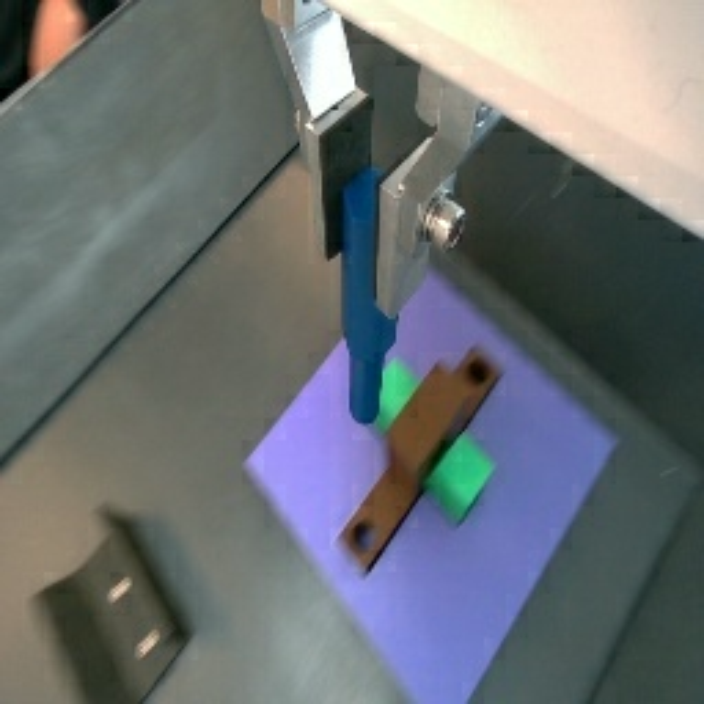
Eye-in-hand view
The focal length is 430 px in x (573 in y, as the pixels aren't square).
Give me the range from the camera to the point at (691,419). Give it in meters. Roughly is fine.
around 0.38 m
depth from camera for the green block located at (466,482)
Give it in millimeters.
around 313 mm
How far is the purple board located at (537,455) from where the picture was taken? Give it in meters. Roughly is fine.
around 0.37 m
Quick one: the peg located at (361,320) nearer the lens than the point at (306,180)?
yes
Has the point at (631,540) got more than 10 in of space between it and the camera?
yes
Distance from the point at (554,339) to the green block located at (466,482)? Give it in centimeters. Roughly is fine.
around 21 cm
